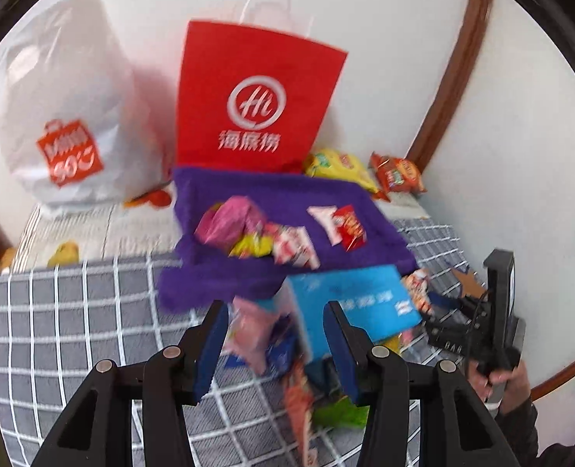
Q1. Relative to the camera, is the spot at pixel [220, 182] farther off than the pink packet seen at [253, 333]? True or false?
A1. true

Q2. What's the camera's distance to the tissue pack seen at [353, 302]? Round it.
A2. 9 inches

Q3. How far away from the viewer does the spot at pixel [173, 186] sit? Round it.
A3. 15 inches

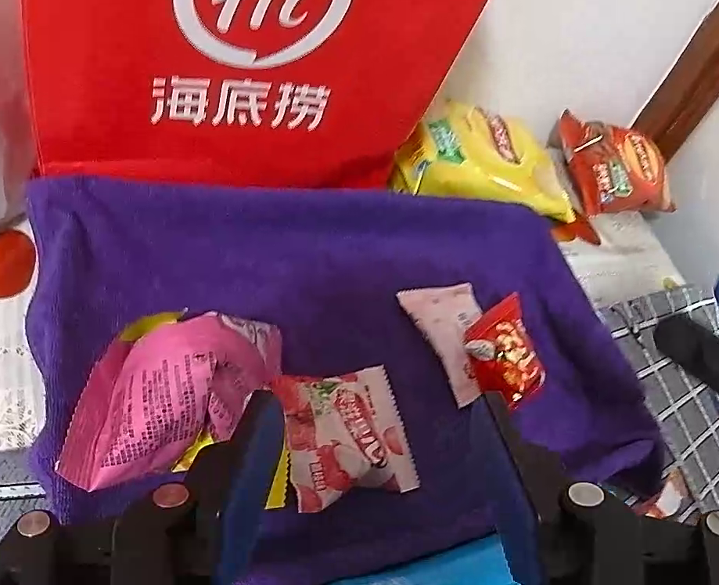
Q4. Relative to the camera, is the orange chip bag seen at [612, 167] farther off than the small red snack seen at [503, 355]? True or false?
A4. true

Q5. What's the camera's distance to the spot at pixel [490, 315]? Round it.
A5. 10 inches

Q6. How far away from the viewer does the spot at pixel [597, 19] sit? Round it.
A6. 16 inches

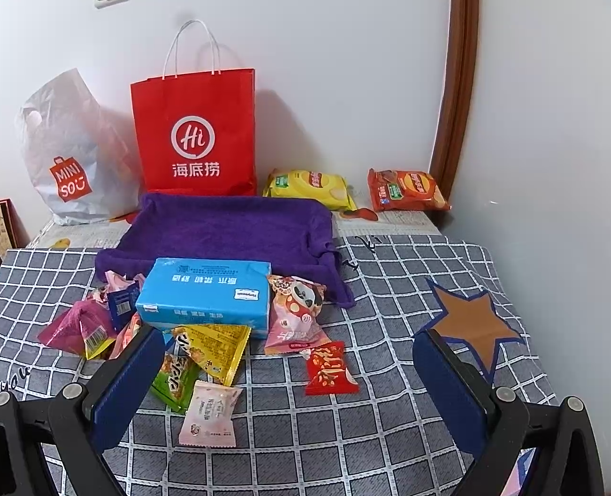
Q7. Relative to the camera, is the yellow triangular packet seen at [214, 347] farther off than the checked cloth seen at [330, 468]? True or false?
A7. true

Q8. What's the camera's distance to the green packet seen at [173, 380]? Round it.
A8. 10 inches

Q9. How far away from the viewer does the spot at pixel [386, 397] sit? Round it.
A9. 11 inches

